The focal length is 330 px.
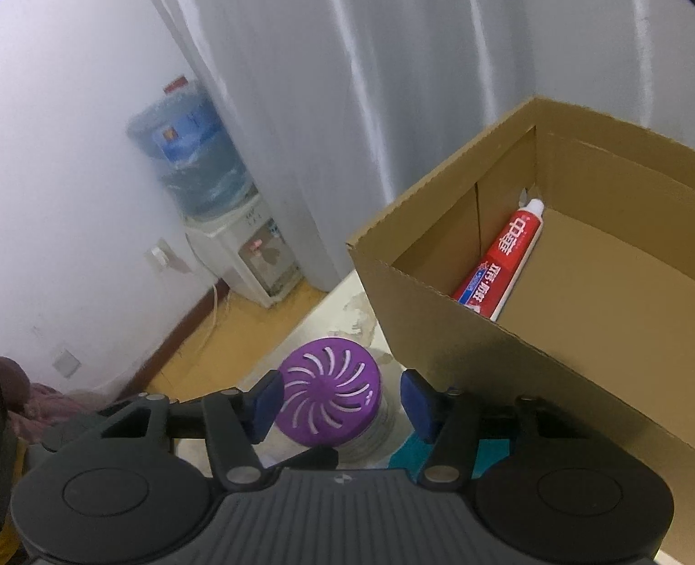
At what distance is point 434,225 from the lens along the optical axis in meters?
0.204

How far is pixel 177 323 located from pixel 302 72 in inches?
39.93

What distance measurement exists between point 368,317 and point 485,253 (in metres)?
0.107

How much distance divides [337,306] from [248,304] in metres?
1.006

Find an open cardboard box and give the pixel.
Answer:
[551, 358]

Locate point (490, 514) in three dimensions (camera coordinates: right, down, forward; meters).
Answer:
(0.024, 0.038, 0.044)

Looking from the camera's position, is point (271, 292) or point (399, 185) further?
point (271, 292)

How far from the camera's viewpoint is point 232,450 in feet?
0.210

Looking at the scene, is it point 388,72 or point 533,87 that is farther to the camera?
point 388,72

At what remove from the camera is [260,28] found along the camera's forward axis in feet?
1.405

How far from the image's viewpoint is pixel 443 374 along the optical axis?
16.6 cm

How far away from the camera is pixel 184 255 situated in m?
1.115

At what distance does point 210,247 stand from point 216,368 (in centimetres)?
40.2

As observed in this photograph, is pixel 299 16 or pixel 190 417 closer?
pixel 190 417

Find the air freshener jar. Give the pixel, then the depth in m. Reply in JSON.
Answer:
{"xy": [330, 406], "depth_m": 0.135}

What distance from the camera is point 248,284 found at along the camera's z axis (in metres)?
1.112

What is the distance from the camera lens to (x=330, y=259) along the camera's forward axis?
0.888 meters

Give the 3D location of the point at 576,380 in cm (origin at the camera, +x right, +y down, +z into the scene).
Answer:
(7.4, 3.1, 9.1)

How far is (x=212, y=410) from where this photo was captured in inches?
3.19

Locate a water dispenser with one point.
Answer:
[251, 258]
